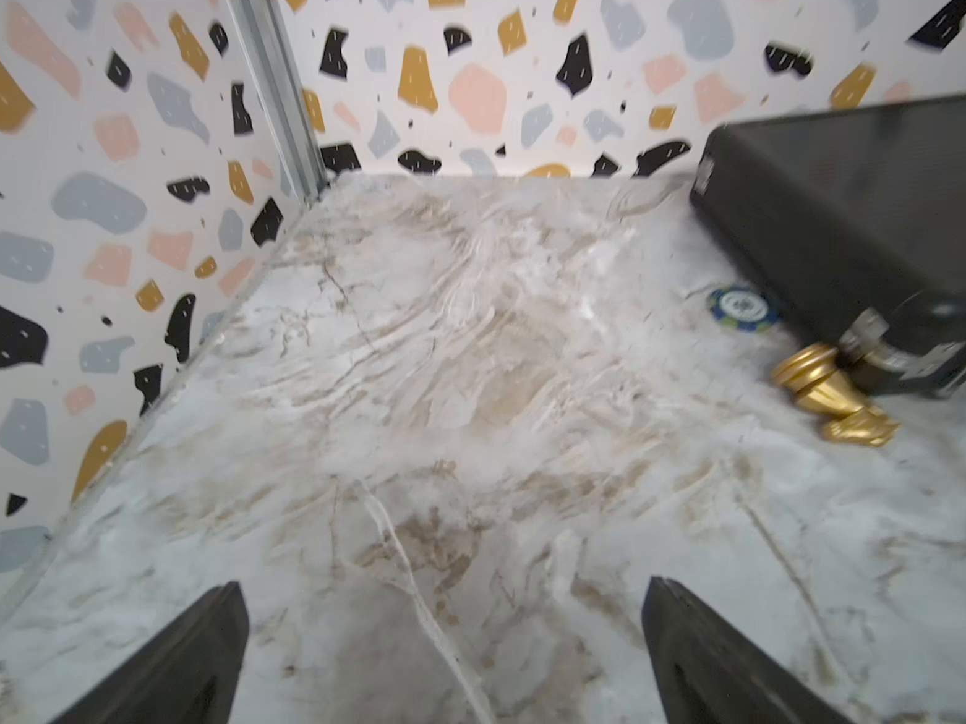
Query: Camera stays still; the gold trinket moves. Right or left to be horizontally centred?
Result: Left
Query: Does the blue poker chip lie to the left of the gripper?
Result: No
